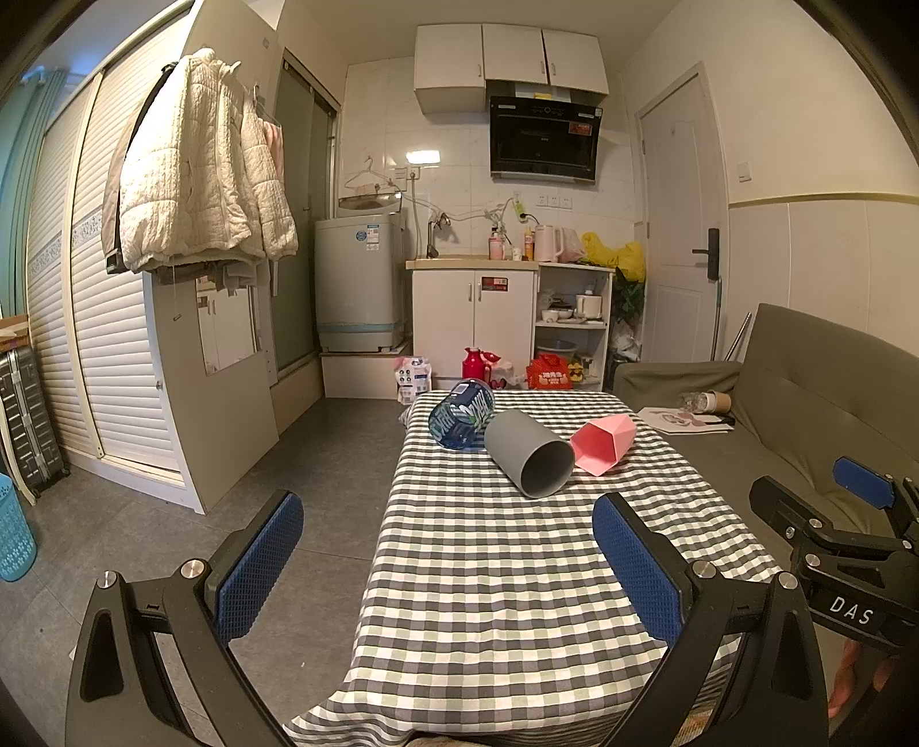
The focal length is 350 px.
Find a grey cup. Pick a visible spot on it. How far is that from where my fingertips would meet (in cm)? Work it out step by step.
Where the fingertips would meet: pixel (445, 485), depth: about 13.1 cm
Grey cup: pixel (518, 455), depth: about 35.8 cm
Ahead = object depth - fingertip depth = 35.8 - 13.1 = 22.7 cm
Right of the fingertips: about 7.5 cm
Down from the fingertips: about 3.0 cm
Total distance = sqrt(ahead^2 + right^2 + down^2) = sqrt(22.7^2 + 7.5^2 + 3.0^2) = 24.1 cm
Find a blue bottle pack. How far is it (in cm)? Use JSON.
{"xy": [458, 421], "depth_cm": 45.7}
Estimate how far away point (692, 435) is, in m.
0.896
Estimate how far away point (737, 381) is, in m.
0.998
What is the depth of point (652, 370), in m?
1.099
